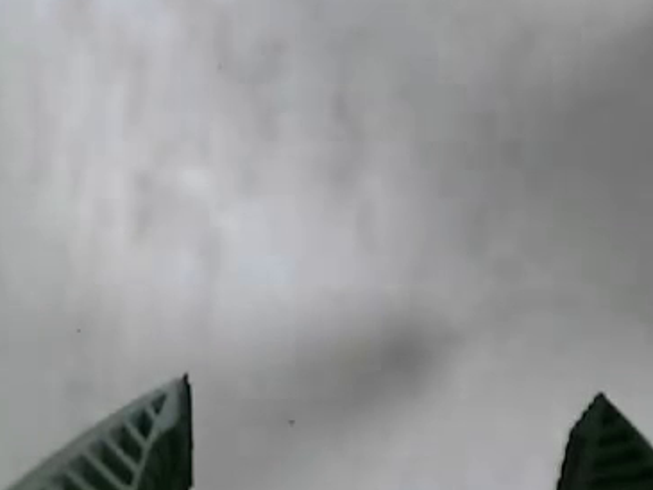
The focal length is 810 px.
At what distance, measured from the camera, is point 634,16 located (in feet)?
0.49

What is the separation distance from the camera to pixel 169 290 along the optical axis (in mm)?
149

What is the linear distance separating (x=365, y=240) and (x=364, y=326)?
1.5 cm

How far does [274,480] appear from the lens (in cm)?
14.5

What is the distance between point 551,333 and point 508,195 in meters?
0.03

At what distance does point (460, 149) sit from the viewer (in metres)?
0.15

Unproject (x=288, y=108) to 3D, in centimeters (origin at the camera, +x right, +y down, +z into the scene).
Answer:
(-0.7, -2.5, 15.0)

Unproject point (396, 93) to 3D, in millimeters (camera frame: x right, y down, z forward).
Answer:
(12, -27, 149)

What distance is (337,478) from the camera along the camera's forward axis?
0.473 feet

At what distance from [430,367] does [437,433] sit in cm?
1.1

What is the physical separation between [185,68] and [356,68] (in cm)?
3.2

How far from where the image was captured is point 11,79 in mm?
154

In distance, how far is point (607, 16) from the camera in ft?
0.49

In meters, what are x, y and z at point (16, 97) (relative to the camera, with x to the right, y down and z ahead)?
(-0.060, -0.029, 0.153)

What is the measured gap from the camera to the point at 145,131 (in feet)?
0.50

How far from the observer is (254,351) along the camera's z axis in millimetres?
147

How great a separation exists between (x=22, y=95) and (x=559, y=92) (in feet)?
0.33

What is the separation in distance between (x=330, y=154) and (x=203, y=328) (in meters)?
0.04
